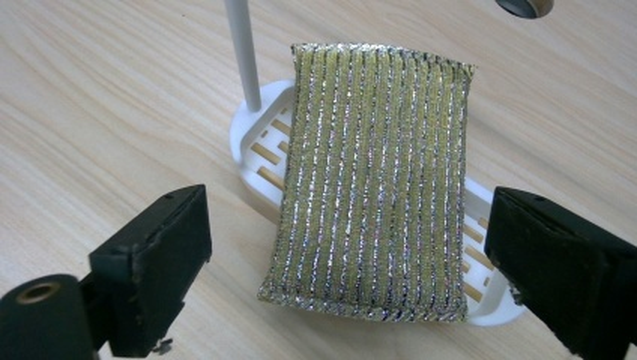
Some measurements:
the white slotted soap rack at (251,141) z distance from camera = 18cm
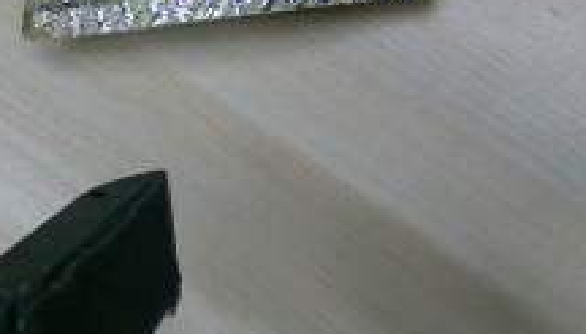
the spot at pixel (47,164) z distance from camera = 15cm
